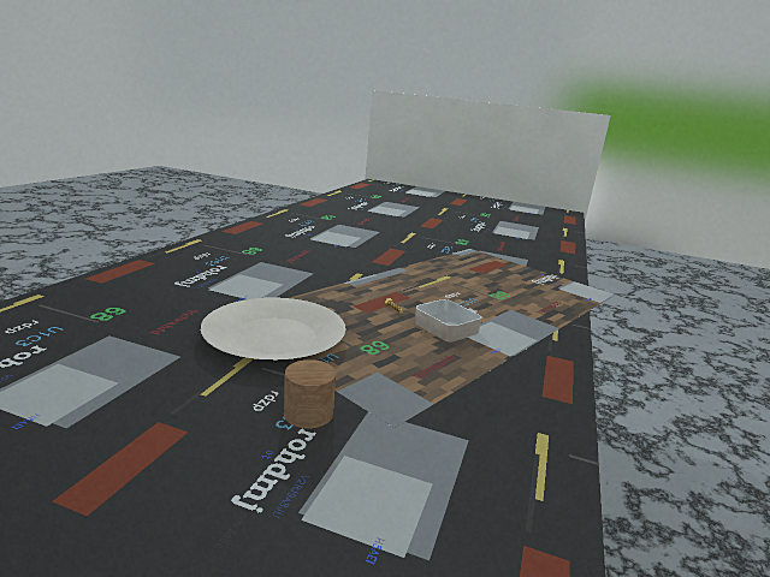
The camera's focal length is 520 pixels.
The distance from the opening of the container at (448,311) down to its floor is 25 mm.
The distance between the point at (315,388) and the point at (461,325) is 311 mm.
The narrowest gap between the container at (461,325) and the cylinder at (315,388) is 248 mm.
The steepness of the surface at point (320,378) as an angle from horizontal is 1 deg.
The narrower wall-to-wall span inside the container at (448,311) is 73 mm.
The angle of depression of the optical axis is 21 deg.
